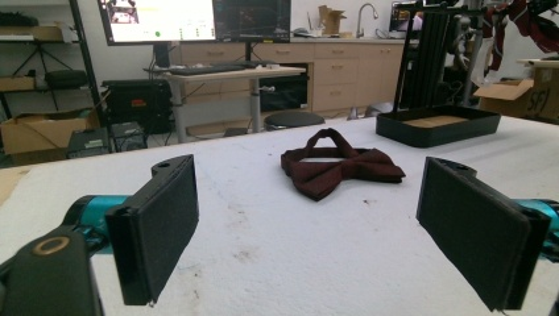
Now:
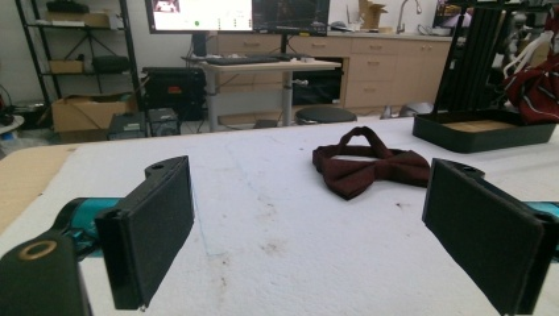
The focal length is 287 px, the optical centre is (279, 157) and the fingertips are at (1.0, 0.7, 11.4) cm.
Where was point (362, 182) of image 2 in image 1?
[330, 182]
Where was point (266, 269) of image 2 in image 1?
[240, 277]
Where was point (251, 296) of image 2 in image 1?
[225, 306]
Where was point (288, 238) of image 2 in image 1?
[260, 244]
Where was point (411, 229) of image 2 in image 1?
[379, 224]
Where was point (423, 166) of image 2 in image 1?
[387, 163]
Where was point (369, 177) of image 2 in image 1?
[337, 176]
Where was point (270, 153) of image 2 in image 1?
[239, 160]
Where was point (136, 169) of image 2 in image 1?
[99, 187]
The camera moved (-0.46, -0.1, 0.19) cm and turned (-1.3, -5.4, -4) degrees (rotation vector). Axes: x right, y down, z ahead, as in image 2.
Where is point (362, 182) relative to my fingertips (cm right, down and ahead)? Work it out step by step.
Match in image 1: (330, 182)
Lens distortion: small
Without the rotation = (330, 182) rotated by (1.3, 5.4, 4) degrees = (357, 180)
Shift in x = 357 - 362 = -5 px, too small to triangulate
Estimated depth ≈ 27.3 cm
Right of the camera = (x - centre x) · depth / focal length = (362 - 279) · 27.3 / 287 = 7.9 cm
Down from the camera = (y - centre y) · depth / focal length = (182 - 157) · 27.3 / 287 = 2.4 cm
Offset = (right, down, depth) - fingertips = (7.9, 2.4, 27.3) - (1.0, 0.7, 11.4) = (6.9, 1.7, 15.9) cm
Would the fingertips close on that exact spot? no
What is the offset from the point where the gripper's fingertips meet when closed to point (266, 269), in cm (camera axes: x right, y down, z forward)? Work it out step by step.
Match in image 1: (240, 277)
Lens distortion: small
Without the rotation = (240, 277) rotated by (1.3, 5.4, 4) degrees = (260, 266)
Shift in x = 260 - 266 = -6 px, too small to triangulate
Estimated depth ≈ 18.2 cm
Right of the camera = (x - centre x) · depth / focal length = (266 - 279) · 18.2 / 287 = -0.8 cm
Down from the camera = (y - centre y) · depth / focal length = (269 - 157) · 18.2 / 287 = 7.1 cm
Offset = (right, down, depth) - fingertips = (-0.8, 7.1, 18.2) - (1.0, 0.7, 11.4) = (-1.8, 6.4, 6.8) cm
Would the fingertips close on that exact spot? no
